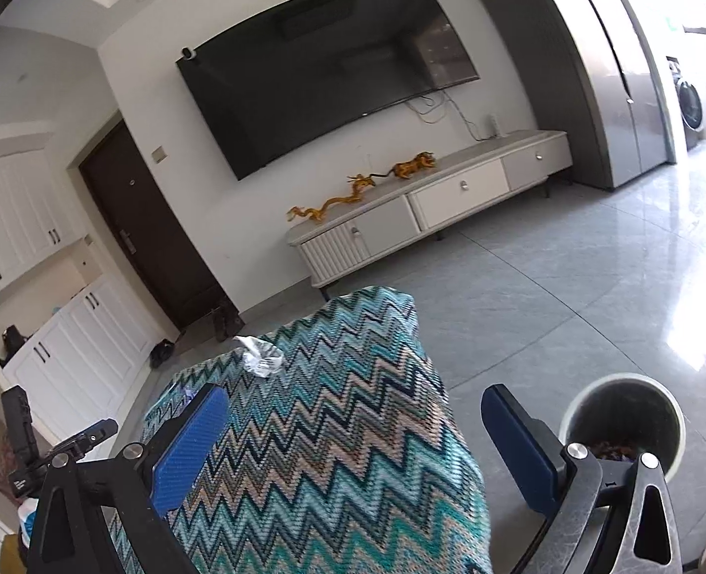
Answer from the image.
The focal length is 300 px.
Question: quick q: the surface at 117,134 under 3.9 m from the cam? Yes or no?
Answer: Yes.

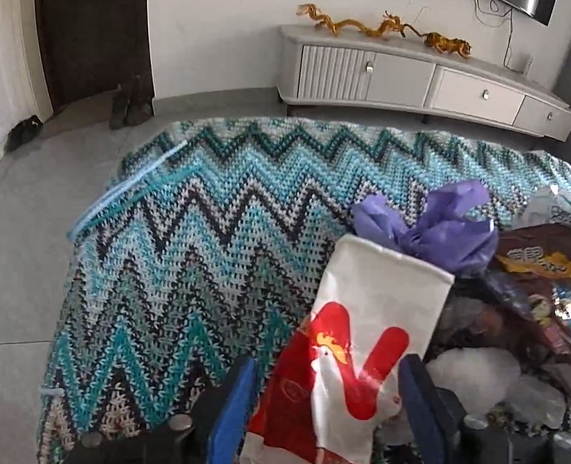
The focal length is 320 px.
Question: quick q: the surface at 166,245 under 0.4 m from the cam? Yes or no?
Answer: Yes.

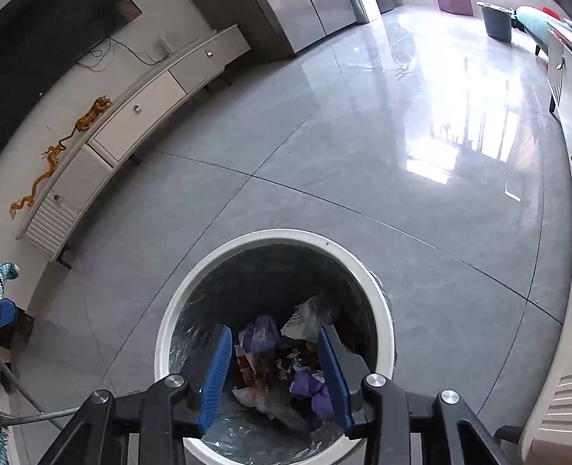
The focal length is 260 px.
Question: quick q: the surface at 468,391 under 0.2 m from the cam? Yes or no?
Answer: No.

